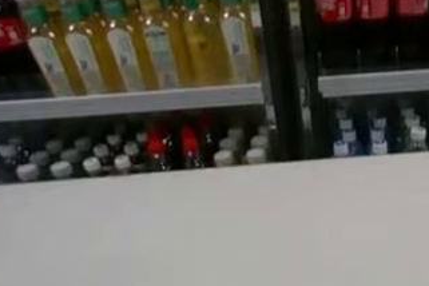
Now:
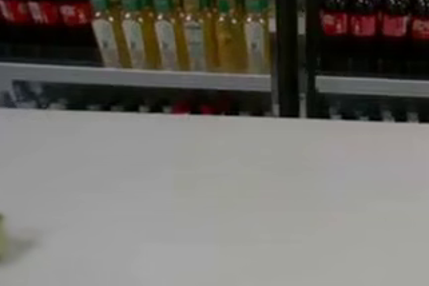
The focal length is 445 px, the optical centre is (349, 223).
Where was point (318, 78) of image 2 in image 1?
[321, 79]
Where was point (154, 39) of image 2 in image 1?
[109, 54]
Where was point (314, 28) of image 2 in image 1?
[310, 16]
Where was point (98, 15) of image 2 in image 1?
[33, 31]
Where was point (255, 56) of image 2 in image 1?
[240, 61]
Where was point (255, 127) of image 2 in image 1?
[251, 187]
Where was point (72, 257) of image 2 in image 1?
out of view
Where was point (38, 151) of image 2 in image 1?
out of view
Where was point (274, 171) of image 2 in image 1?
out of view
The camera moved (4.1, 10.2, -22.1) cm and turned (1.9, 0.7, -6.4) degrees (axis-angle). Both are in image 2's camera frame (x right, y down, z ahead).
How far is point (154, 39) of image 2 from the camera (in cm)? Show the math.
In image 1: (109, 54)
Lens distortion: small
Corrected for the turn = (109, 54) rotated by (-1.9, -0.7, 6.4) degrees = (125, 44)
Disparity in x = 125 − 154 = -29 px
Pixels from centre = 125 − 349 = -224 px
Depth = (focal length × move right − pixels from centre × move ahead) ÷ disparity = (445 × 4.1 − (-224) × (-22.1)) ÷ (-29) = (1824.5 − 4950.4) ÷ (-29) = -3125.9 ÷ (-29) = 107.8 cm
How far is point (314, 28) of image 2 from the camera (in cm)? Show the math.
In image 1: (310, 16)
Lens distortion: small
Corrected for the turn = (310, 16) rotated by (-1.9, -0.7, 6.4) degrees = (327, 30)
Disparity in x = 327 − 314 = 13 px
Pixels from centre = 327 − 349 = -22 px
Depth = (focal length × move right − pixels from centre × move ahead) ÷ disparity = (445 × 4.1 − (-22) × (-22.1)) ÷ 13 = (1824.5 − 486.2) ÷ 13 = 1338.3 ÷ 13 = 102.9 cm
